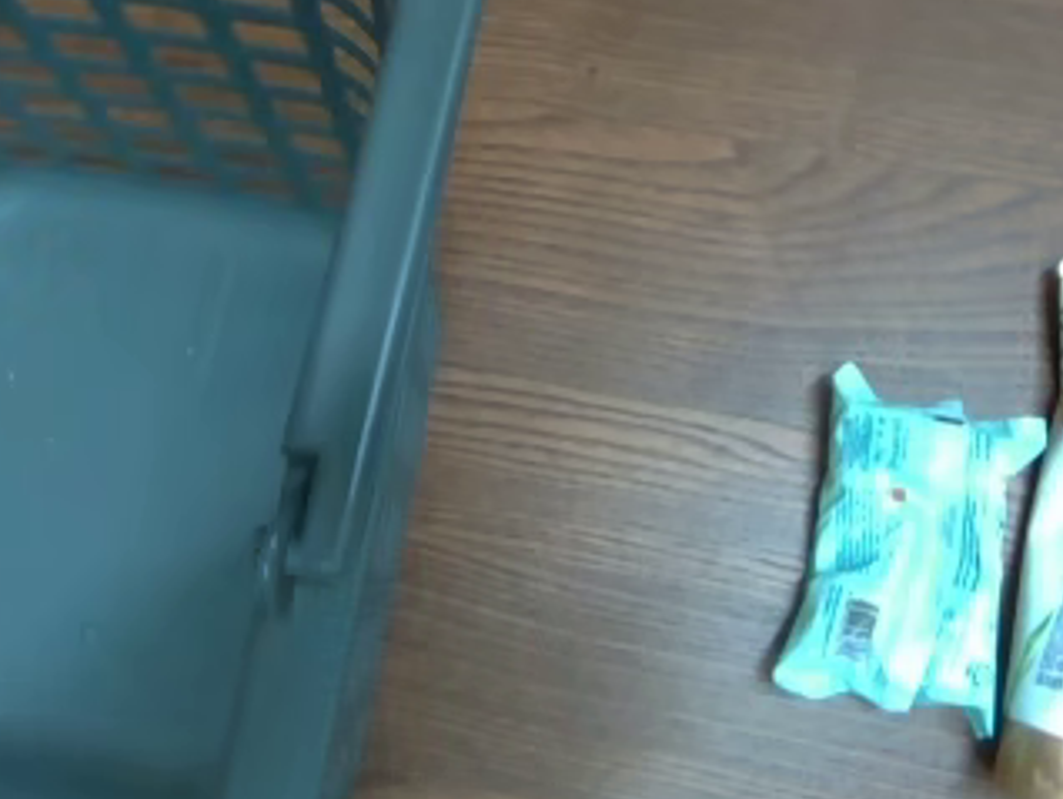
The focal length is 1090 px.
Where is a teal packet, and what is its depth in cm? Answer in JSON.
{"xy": [904, 596], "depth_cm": 40.1}
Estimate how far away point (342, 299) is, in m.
0.183
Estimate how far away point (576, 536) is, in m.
0.444
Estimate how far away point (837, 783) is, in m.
0.415
